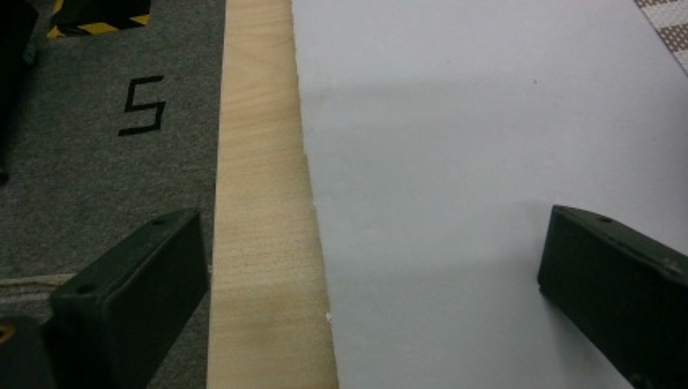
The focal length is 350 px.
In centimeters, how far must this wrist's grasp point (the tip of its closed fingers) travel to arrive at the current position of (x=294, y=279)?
3.5

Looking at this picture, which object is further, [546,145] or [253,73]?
[253,73]

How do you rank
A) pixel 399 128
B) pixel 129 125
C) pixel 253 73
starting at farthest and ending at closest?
pixel 129 125, pixel 253 73, pixel 399 128

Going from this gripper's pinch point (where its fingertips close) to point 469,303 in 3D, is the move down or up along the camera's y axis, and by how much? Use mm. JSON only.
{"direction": "down", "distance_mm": 23}

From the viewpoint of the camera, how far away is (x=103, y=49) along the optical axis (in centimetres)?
102.1

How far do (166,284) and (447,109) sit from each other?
97mm

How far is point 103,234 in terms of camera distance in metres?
0.778

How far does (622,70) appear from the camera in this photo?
119 mm

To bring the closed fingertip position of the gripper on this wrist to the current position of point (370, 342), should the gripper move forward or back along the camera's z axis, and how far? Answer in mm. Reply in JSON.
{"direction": "back", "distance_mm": 21}

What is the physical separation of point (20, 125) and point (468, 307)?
123.8cm

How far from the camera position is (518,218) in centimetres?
10.1

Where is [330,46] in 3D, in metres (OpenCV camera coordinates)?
(-0.005, -0.056, 0.134)

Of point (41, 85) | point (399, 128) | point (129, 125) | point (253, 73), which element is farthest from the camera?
point (41, 85)

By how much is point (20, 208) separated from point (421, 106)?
3.497 feet

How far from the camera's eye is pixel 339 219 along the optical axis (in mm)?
106

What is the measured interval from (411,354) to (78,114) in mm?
1133

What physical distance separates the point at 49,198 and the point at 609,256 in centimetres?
107.3

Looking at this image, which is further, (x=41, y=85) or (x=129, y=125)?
(x=41, y=85)

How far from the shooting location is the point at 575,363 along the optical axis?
0.282ft

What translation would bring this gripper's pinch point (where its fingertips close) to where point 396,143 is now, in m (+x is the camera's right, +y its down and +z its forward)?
(0.007, -0.023, 0.002)

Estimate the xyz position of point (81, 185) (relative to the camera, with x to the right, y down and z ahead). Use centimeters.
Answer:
(-62.5, -1.9, 83.7)

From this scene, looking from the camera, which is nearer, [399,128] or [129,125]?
[399,128]

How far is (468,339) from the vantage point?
0.090 m

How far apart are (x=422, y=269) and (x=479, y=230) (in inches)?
0.80

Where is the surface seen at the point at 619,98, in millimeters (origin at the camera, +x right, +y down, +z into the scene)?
(91, -32, 115)

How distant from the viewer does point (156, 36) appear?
1025 mm

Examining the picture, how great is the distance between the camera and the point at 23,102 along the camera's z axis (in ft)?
3.143
